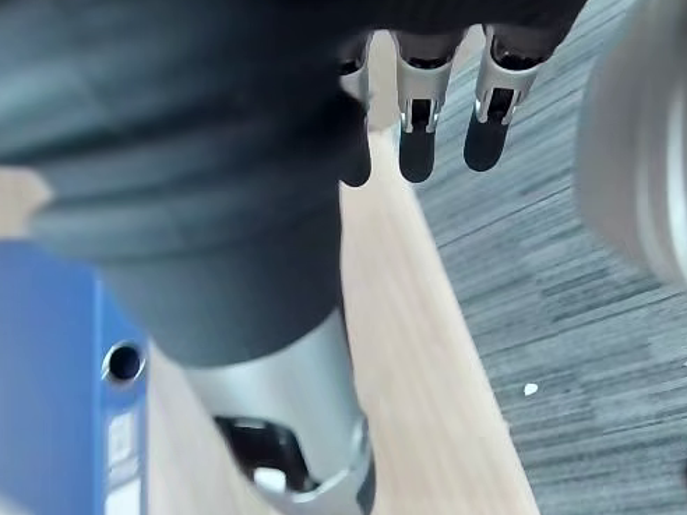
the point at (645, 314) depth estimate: 0.512 metres.
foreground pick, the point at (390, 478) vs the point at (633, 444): The point at (633, 444).
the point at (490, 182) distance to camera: 0.623 metres.
